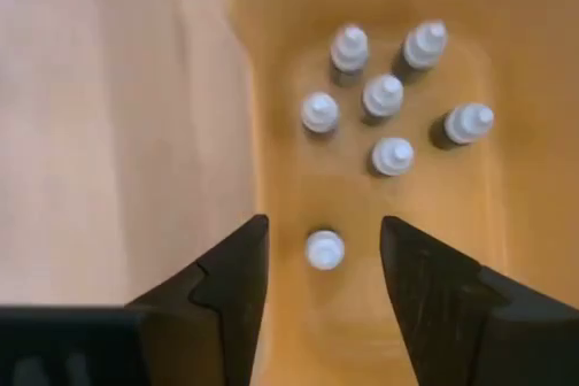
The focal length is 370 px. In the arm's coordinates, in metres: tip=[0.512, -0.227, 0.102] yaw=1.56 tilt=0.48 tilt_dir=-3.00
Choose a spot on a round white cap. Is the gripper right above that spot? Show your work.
Round white cap: at (324, 248)
Where the gripper would land: (322, 233)
Error right in the image ≈ 0.000 m
Error up in the image ≈ -0.006 m
Image right, in the arm's axes = (cos(yaw), sin(yaw)) = (cos(1.56), sin(1.56)) = (0.011, 1.000)
Image up, in the arm's axes = (-sin(yaw), cos(yaw)) = (-1.000, 0.011)
Move = error right × image right + error up × image up = 0.000 × (0.011, 1.000) + (-0.006) × (-1.000, 0.011) = (0.006, 0.000) m
Goal = tip + move = (0.512, -0.227) + (0.006, 0.000) = (0.518, -0.227) m
Length of the move = √(0.006² + 0.000²) = 0.006 m
Lined up (within 0.02 m)? 0.006 < 0.02, so yes
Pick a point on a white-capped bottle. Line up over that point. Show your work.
White-capped bottle: at (425, 41)
Where the gripper would land: (322, 233)
Error right in the image ≈ 0.045 m
Error up in the image ≈ 0.084 m
Image right, in the arm's axes = (cos(yaw), sin(yaw)) = (cos(1.56), sin(1.56)) = (0.011, 1.000)
Image up, in the arm's axes = (-sin(yaw), cos(yaw)) = (-1.000, 0.011)
Move = error right × image right + error up × image up = 0.045 × (0.011, 1.000) + 0.084 × (-1.000, 0.011) = (-0.084, 0.046) m
Goal = tip + move = (0.512, -0.227) + (-0.084, 0.046) = (0.428, -0.181) m
Length of the move = √((-0.084)² + 0.046²) = 0.096 m
Lined up to begin with (within 0.02 m)? 0.096 ≥ 0.02, so no
